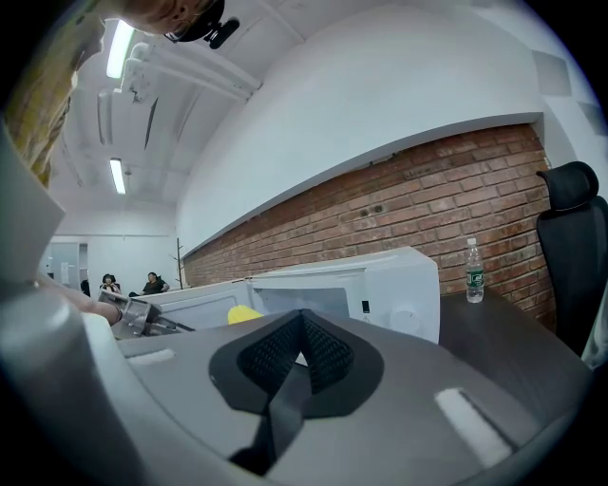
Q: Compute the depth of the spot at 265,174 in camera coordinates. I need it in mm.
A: ~910 millimeters
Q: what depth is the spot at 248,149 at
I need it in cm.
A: ~104.9 centimeters
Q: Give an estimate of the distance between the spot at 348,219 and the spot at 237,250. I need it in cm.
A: ~113.5 centimeters
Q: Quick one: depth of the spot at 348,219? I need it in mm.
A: ~727 millimeters
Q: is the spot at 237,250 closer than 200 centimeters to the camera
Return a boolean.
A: true
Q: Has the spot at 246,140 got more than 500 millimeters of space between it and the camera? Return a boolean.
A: true
